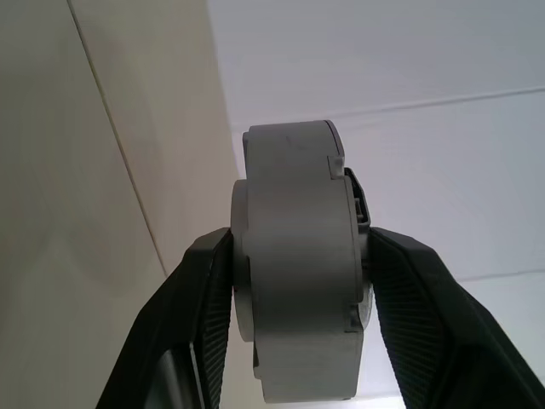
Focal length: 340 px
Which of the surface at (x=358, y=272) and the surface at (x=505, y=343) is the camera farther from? surface at (x=358, y=272)
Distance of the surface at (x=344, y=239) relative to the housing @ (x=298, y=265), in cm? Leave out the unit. 1.4
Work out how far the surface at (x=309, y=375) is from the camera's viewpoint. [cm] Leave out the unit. 10.1
